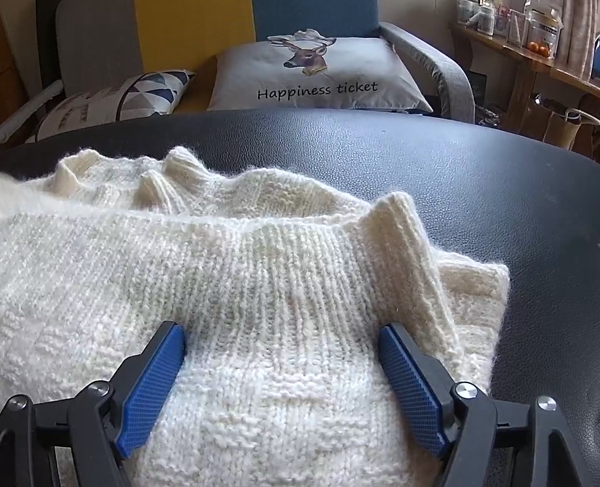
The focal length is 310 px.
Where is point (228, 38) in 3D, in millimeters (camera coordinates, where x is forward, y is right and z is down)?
(775, -207, -627)

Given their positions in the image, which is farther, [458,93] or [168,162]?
[458,93]

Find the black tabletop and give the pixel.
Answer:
(562, 237)

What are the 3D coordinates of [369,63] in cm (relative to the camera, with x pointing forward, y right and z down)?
(65.6, 17.8, -44.0)

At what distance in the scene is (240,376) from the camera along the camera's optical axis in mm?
95

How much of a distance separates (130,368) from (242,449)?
4.1 centimetres

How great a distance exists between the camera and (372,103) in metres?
0.663

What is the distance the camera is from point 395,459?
0.072 meters

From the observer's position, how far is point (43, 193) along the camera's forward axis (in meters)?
0.180

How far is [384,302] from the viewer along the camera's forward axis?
0.118 meters

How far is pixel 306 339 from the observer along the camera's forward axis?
0.107 meters

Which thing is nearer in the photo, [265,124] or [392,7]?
[265,124]

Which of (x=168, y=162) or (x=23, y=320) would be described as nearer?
(x=23, y=320)

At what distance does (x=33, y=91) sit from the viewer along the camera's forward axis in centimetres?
103.2

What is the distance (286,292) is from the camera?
118 millimetres

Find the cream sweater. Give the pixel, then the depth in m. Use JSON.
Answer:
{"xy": [234, 312], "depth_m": 0.113}

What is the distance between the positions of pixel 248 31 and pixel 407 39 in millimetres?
462

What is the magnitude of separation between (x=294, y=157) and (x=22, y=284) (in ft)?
0.683

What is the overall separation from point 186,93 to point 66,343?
0.941 meters
